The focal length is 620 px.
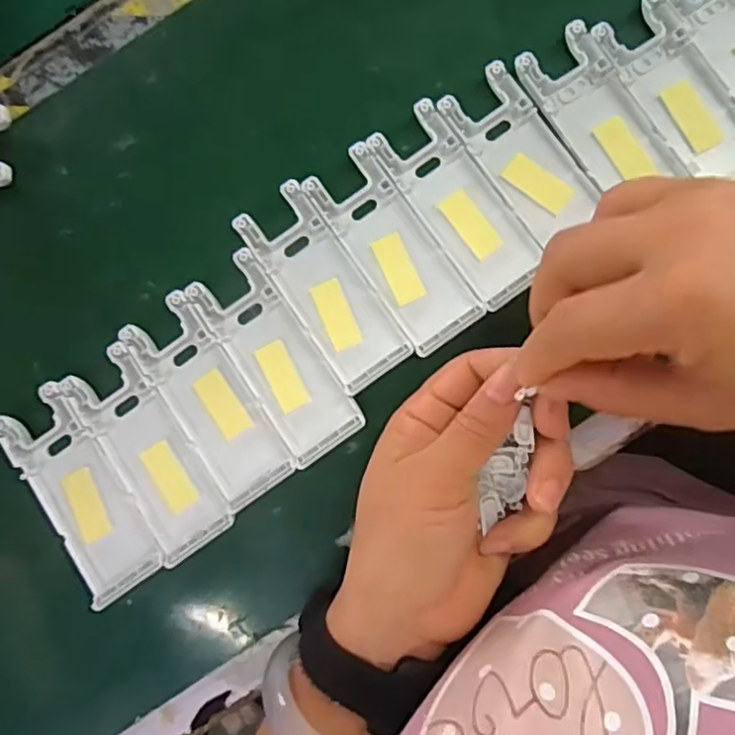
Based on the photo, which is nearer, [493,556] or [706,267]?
[706,267]

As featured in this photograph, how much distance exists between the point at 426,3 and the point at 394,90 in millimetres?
50

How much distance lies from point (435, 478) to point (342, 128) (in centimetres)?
18.4

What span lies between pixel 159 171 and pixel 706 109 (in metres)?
0.28

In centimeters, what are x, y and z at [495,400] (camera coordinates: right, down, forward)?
(5.2, 1.2, 25.2)

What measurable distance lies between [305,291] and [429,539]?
0.14 metres

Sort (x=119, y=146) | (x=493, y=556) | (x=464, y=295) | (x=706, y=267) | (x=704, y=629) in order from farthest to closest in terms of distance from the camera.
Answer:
1. (x=119, y=146)
2. (x=464, y=295)
3. (x=493, y=556)
4. (x=704, y=629)
5. (x=706, y=267)

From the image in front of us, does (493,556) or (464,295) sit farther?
(464,295)

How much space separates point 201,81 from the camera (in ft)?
1.05

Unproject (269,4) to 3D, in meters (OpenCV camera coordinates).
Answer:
(-0.052, -0.195, 0.314)

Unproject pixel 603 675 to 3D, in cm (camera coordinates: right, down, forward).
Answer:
(7.7, 9.8, 20.9)

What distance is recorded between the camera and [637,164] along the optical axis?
28.3cm

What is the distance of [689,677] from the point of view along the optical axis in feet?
0.62

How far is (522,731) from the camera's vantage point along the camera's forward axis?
0.661 feet

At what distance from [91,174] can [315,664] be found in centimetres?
26.4

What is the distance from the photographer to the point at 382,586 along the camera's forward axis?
0.800 feet

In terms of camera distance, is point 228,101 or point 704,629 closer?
point 704,629

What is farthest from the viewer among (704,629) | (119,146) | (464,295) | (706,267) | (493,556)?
(119,146)

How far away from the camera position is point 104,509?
0.33 meters

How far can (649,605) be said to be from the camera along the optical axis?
21.3 cm

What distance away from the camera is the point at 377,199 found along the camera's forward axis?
306 millimetres

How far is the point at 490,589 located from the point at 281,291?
0.541 ft

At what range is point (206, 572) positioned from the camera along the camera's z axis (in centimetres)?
32.8
